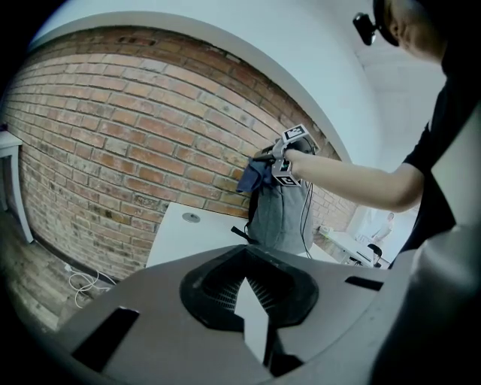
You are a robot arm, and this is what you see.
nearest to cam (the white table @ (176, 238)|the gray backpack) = The white table.
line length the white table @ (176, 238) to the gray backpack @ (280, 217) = 29.8 centimeters.
